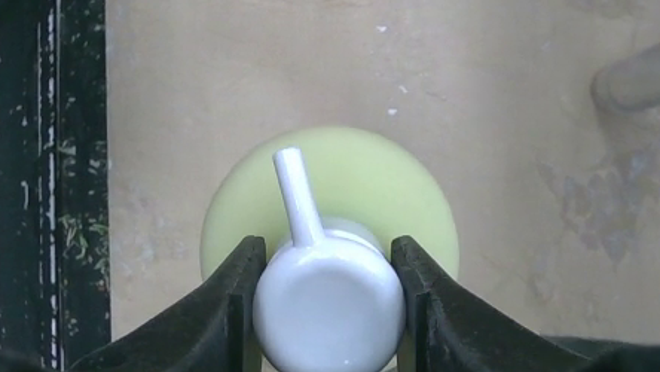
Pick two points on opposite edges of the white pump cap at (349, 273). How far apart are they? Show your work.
True span ~ 2.6 cm
Edge pixels: (270, 263), (398, 280)
Apparent span = sqrt((398 - 270)**2 + (280 - 263)**2) = 129 px
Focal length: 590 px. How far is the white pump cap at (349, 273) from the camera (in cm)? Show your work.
Depth = focal length * true span / apparent span = 590 * 2.6 / 129 = 11.9 cm
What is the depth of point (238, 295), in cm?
10.3
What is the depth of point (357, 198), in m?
0.156
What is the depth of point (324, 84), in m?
0.489
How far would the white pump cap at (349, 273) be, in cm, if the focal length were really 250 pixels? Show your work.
Depth = focal length * true span / apparent span = 250 * 2.6 / 129 = 5.0 cm
